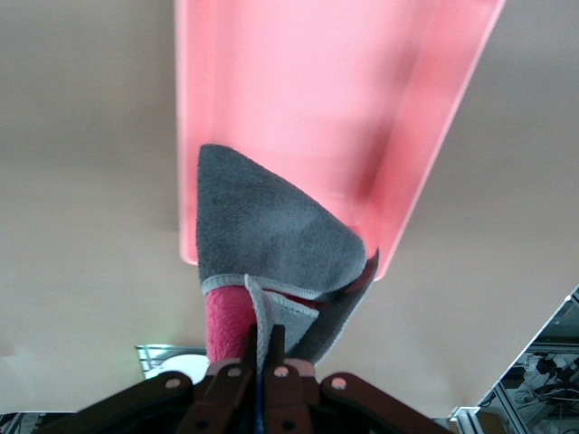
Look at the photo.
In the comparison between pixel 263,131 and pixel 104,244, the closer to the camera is pixel 263,131.
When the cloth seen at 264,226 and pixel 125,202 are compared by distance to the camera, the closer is the cloth seen at 264,226.
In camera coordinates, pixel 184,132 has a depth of 31.3 cm.
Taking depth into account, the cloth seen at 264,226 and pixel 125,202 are 34.2 cm apart.
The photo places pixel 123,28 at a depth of 35.2 cm.
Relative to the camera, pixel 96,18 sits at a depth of 34.6 cm.
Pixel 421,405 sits 82.1 cm from the camera.
